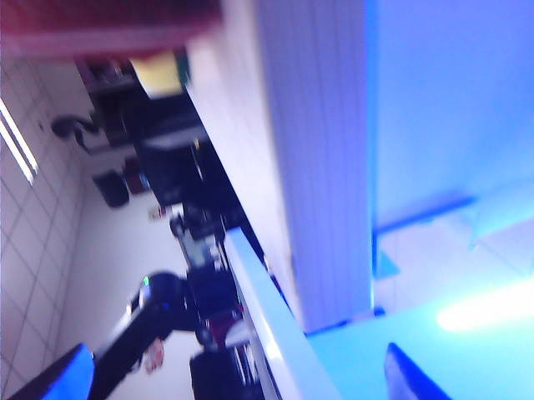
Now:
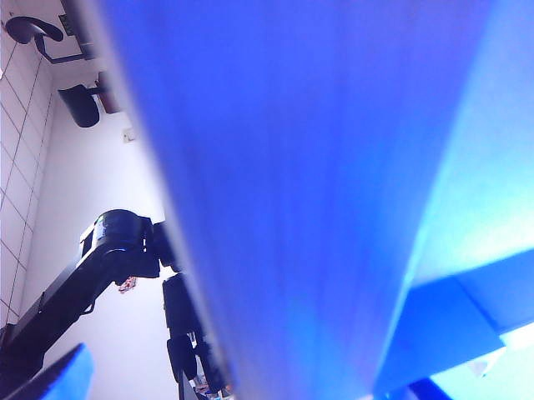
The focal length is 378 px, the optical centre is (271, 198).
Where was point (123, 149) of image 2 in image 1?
[148, 227]
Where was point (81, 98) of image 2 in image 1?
[113, 182]
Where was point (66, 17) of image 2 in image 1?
[95, 112]
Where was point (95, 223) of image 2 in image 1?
[141, 286]
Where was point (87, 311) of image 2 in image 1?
[133, 367]
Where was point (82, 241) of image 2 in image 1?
[129, 302]
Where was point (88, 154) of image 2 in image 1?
[114, 235]
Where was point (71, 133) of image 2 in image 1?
[99, 217]
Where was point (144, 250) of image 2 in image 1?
[184, 304]
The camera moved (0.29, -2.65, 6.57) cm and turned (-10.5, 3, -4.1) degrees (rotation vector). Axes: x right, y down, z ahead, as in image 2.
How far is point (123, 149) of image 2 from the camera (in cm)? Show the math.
Same point in image 1: (148, 227)
Lens distortion: small
Corrected for the turn = (148, 227) rotated by (10.5, -3, 4.1) degrees = (126, 148)
Parallax in x = 126 - 123 = 3 px, too small to triangulate
Depth ≈ 542.8 cm
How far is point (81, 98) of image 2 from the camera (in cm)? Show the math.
Same point in image 1: (113, 182)
Lens distortion: small
Corrected for the turn = (113, 182) rotated by (10.5, -3, 4.1) degrees = (88, 97)
Parallax in x = 88 - 81 = 7 px, too small to triangulate
Depth ≈ 201.7 cm
